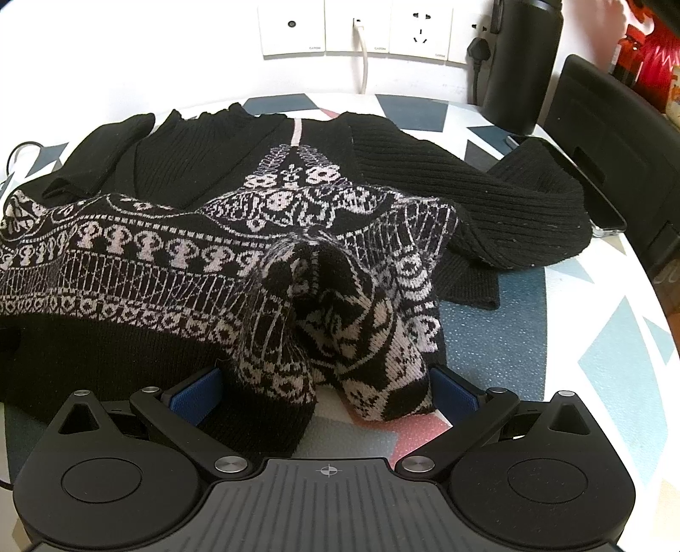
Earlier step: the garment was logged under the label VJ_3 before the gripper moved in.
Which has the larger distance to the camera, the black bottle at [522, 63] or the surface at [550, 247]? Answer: black bottle at [522, 63]
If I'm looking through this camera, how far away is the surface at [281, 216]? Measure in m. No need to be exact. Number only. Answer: 0.18
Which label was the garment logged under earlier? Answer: The garment was logged under the label VJ_3.
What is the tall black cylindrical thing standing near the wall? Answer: It looks like a black bottle or tumbler.
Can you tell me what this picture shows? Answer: A black gripper reaches toward dark knit clothing with a pale pattern, lying on a table with a colourful geometric design, with wall sockets and a black bottle behind it.
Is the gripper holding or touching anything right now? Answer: Yes, its fingers are at a bunched-up piece of dark patterned knit clothing.
